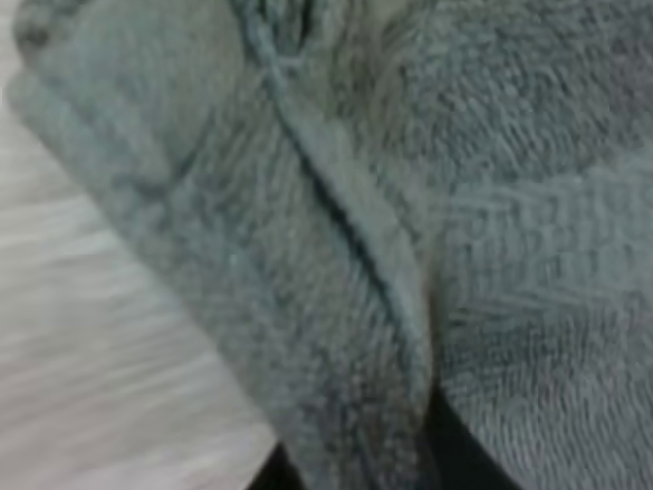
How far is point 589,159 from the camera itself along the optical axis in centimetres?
13.8

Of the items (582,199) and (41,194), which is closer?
(41,194)

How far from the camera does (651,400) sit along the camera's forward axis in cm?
14.7

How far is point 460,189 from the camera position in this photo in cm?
13.3

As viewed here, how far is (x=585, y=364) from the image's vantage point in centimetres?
14.4

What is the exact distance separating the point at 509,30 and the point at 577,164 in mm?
31

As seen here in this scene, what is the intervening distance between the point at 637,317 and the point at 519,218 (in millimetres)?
36

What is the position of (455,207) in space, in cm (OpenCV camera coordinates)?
(2.5, -0.7, 13.3)

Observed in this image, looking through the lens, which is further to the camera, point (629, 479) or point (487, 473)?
point (629, 479)

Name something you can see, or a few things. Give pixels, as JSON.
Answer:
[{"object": "towel", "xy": [335, 227]}]

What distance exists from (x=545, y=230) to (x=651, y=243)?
0.084ft

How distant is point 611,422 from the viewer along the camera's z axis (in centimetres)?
14.7

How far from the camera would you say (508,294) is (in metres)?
0.137

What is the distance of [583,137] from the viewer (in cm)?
13.7

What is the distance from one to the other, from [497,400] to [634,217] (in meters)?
0.048

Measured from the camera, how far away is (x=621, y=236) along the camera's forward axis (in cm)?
14.1

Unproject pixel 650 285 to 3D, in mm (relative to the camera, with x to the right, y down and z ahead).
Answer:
(68, 9, 144)
